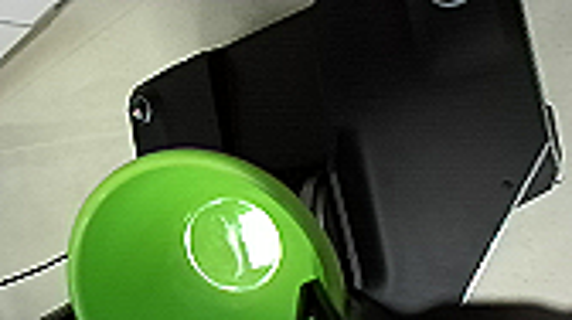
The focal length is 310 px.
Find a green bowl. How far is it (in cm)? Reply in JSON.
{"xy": [199, 243], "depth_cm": 17.2}
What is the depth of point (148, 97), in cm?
59.4
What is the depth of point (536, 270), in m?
0.587
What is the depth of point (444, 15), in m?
0.348
